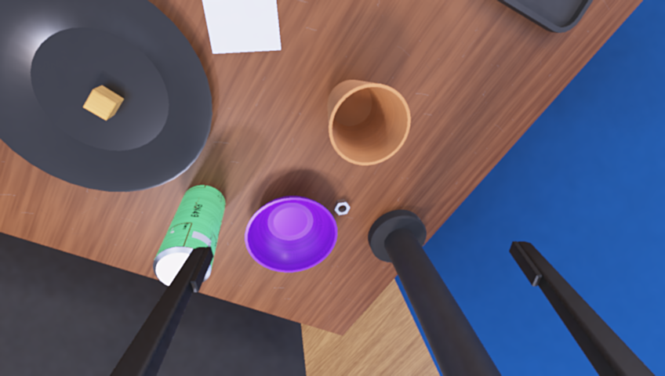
depth gap the bowl near (291, 234) vs the cup near (367, 121): 71mm.
farther one between the plate near (113, 58) and the spot at pixel (313, 230): The spot at pixel (313, 230).
more distant of the nut near (339, 204) / the spot at pixel (319, 5): The nut near (339, 204).
the tile near (242, 25) depth (from camera): 340mm.
viewer distance to the can near (190, 230): 331mm.
